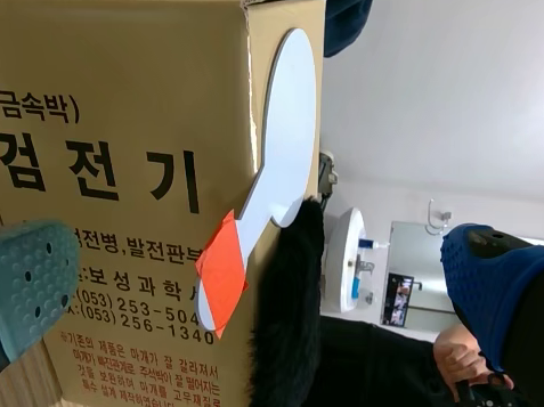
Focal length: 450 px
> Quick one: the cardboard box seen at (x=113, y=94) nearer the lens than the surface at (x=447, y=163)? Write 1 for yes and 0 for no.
1
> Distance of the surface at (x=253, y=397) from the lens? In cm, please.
16.4
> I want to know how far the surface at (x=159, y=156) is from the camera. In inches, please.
5.4
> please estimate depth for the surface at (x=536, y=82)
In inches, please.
56.2
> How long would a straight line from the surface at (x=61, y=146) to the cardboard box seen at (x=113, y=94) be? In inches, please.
1.2
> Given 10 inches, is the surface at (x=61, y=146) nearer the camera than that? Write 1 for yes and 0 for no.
1
